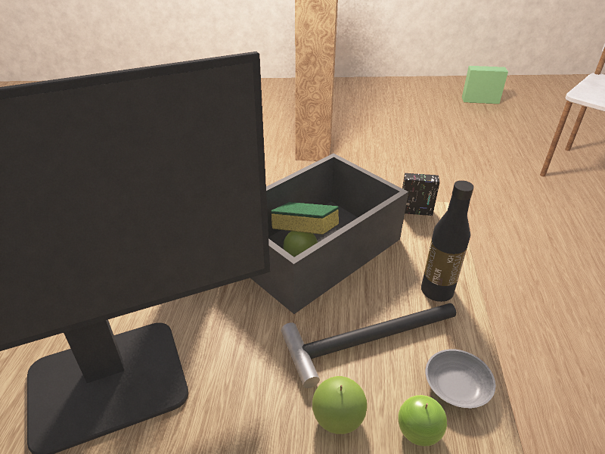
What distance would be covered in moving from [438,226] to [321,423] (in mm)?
365

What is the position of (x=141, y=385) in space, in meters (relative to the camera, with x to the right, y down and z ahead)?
(-0.242, 0.237, 0.733)

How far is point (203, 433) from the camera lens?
0.686 metres

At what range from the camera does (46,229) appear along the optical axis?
55.4cm

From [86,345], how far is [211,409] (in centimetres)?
20.0

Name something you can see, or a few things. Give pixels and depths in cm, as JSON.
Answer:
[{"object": "bottle", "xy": [448, 246], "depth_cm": 80.3}, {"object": "hammer", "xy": [354, 338], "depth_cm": 78.8}, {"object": "sponge", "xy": [305, 217], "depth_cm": 90.2}, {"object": "bowl", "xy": [460, 378], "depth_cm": 75.3}]

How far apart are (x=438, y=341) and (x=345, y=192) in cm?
39.1

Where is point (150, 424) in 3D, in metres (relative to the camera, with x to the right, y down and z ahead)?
(-0.217, 0.280, 0.696)

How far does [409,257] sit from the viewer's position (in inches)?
38.37

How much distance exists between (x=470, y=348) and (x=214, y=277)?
434 mm

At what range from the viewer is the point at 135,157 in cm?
54.8

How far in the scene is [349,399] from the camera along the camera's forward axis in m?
0.653

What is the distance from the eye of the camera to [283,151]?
2.852 meters

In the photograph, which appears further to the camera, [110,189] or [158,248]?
[158,248]

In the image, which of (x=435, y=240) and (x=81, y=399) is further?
(x=435, y=240)

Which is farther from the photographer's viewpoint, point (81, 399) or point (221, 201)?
point (81, 399)

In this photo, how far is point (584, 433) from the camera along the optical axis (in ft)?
4.958

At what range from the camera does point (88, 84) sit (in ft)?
1.587
